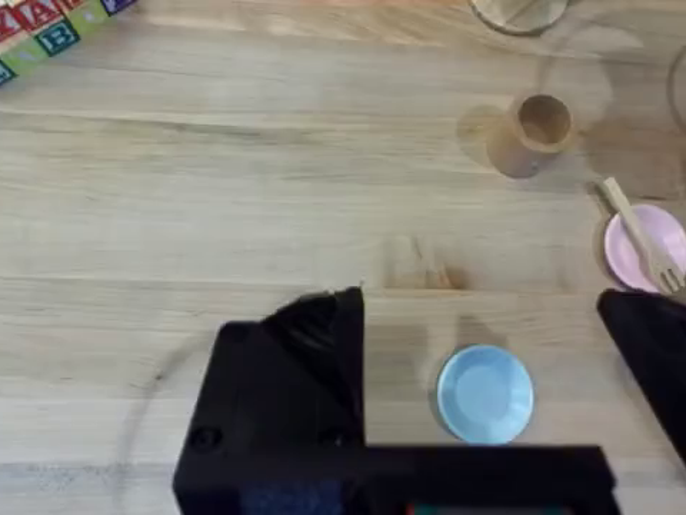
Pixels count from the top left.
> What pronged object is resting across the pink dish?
A wooden fork
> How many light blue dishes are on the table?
There is one light blue dish.
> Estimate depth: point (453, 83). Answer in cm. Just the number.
47.8
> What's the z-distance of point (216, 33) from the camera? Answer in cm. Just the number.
47.2
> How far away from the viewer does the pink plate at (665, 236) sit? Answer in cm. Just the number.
45.5
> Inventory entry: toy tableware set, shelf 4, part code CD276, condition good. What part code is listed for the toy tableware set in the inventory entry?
CD276
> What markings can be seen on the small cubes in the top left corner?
They are marked with colourful letters.
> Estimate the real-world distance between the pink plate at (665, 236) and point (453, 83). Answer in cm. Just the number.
23.5
